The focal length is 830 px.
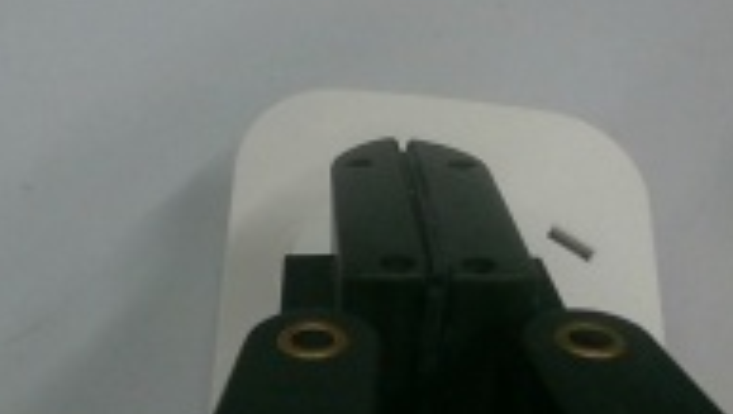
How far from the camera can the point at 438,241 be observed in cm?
8.7

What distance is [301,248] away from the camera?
123 millimetres

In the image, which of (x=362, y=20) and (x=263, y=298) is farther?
(x=362, y=20)

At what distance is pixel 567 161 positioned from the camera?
0.137 m

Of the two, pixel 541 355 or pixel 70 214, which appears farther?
pixel 70 214

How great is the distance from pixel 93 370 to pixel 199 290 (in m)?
0.023

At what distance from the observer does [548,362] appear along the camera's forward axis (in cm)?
7.2

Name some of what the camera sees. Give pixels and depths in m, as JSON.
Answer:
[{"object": "strip", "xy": [575, 188], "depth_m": 0.135}]

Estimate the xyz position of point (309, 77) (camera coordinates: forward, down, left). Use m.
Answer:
(0.174, -0.027, 0.012)

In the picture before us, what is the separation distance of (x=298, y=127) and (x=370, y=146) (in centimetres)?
2.4

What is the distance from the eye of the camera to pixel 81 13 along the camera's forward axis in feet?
0.566

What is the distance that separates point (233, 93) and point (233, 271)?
0.059m

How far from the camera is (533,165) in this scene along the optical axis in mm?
136

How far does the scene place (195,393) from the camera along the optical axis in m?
0.141

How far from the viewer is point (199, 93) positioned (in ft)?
0.551

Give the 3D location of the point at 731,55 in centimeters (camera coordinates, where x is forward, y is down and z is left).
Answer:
(19.3, -3.5, -8.3)

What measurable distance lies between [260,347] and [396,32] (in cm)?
12.0

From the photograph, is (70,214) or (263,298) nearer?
(263,298)
